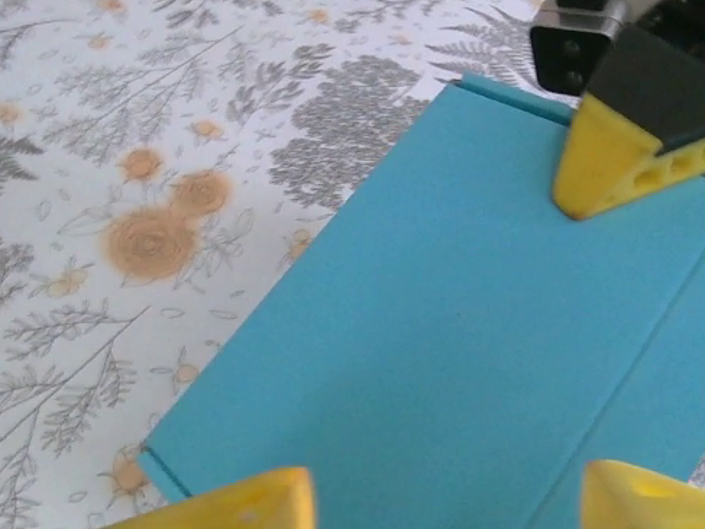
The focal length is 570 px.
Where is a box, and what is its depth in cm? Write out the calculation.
Location: (476, 358)
Opposite edges: (305, 254), (672, 476)
Apparent span = √((672 − 305)² + (476 − 254)²) = 429 px
Real span ≈ 14.3 cm
Distance from the camera = focal length × real span / apparent span = 570 × 14.3 / 429 = 19.0 cm
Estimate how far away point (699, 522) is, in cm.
7.0
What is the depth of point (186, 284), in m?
0.29
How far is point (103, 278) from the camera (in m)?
0.28
